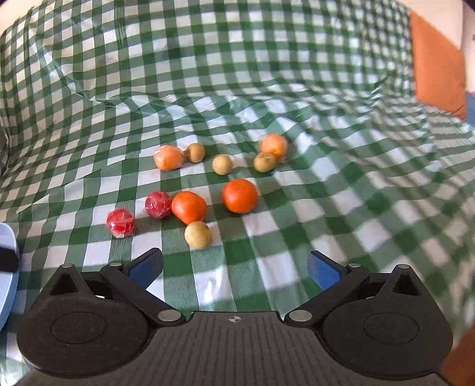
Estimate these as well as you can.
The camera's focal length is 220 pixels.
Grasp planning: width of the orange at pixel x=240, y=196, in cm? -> 3.8cm
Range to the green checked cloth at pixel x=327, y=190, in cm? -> 26.1cm
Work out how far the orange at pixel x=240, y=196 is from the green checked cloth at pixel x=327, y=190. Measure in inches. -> 4.5in
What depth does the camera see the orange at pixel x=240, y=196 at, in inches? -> 9.0in
